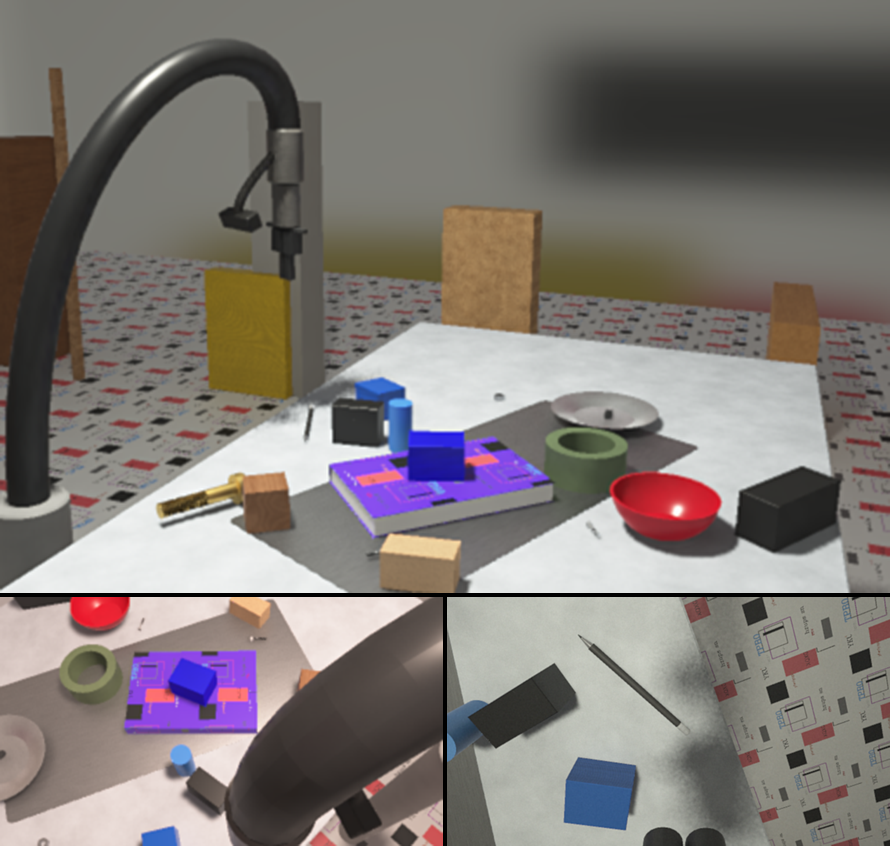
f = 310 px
The block at (598, 794) to the box at (523, 706), how far? Tell me briefly.
Answer: About 0.11m apart.
Am I right that the block at (598, 794) is closer to the camera than the point at (869, 632), or not?
Answer: yes
Estimate the camera's range to the pen at (635, 685). Tell me briefly.
Answer: Around 0.31m.
Between the point at (709, 714) and the pen at (635, 685), what's the distance? Tell me briefly.
Answer: About 0.08m.
Tell me: the point at (841, 767) or the cylinder at (462, 728), which is nearer the camera? Tell me briefly.
Answer: the cylinder at (462, 728)
Please give distance of the point at (568, 652) from the cylinder at (462, 728). Tell me briefly.
Answer: Straight line: 0.11m.
How far is the point at (841, 767) to the point at (869, 632)? Tell me briefly.
Answer: Straight line: 0.51m.
